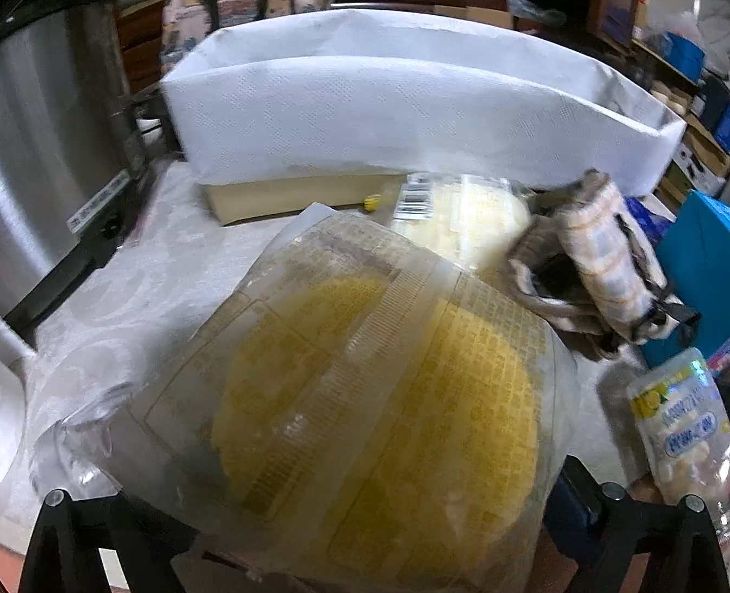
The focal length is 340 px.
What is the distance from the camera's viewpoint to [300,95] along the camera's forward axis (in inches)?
4.32

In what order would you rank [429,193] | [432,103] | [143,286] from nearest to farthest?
[432,103] < [429,193] < [143,286]

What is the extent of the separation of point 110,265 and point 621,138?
299mm

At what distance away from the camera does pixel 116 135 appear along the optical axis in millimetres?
158

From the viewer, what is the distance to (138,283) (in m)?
0.163

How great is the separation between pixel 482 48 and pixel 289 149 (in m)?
0.193

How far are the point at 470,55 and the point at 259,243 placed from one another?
21.3 centimetres

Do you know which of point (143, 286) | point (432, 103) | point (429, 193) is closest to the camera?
point (432, 103)

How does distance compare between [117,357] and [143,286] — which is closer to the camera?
[117,357]

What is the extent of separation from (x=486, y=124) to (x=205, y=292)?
0.493ft

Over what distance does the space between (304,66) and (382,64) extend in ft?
0.093

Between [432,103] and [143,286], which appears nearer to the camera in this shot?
[432,103]

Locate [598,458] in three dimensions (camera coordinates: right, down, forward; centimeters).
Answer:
(9.1, 6.1, 9.6)

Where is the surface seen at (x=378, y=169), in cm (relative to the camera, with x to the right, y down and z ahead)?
(0.6, -5.9, 14.7)

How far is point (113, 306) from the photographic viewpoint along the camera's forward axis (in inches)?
6.00

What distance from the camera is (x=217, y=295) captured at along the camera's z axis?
0.154 meters

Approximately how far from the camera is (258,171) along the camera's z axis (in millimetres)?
142

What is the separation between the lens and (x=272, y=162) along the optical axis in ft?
0.451

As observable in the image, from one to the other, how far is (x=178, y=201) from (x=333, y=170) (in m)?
0.147

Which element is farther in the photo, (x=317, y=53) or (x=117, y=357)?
(x=317, y=53)

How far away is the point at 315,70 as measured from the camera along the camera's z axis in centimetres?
10.4

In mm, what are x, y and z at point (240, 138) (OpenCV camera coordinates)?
(-54, -69, 127)

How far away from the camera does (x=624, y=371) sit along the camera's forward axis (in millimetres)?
121
